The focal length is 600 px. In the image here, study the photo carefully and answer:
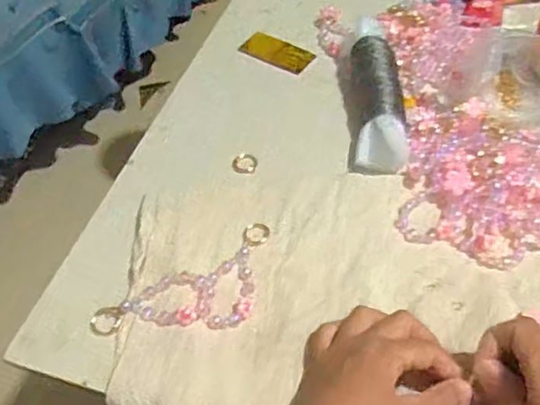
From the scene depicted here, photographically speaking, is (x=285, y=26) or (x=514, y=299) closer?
(x=514, y=299)

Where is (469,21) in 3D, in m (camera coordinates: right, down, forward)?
(0.223, -0.202, 0.671)

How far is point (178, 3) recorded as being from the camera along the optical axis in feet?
4.730

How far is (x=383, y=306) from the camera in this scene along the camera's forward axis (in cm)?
46.7

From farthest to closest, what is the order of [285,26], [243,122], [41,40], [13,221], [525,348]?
[13,221] > [41,40] > [285,26] > [243,122] > [525,348]

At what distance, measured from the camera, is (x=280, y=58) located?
26.03 inches

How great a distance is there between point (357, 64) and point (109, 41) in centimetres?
73.8

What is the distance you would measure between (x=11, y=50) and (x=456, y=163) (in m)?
0.805

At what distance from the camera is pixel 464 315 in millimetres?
457

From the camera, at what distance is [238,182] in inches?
21.88

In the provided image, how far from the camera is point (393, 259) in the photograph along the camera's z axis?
1.617ft

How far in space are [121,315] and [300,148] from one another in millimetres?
228

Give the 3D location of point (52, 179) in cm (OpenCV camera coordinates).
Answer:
(-47.1, -4.9, 132.0)

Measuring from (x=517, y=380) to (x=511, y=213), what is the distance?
6.57 inches

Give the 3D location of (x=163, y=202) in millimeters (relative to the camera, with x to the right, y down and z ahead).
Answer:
(-94, 0, 538)

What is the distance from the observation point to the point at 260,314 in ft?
1.536

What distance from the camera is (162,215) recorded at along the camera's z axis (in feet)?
1.739

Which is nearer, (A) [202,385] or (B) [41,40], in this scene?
(A) [202,385]

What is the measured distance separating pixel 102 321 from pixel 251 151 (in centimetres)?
21.0

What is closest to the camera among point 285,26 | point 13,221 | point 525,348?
point 525,348

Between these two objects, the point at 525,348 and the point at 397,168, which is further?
the point at 397,168

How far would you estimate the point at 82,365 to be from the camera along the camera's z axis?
1.492ft

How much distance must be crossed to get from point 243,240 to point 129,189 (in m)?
0.119
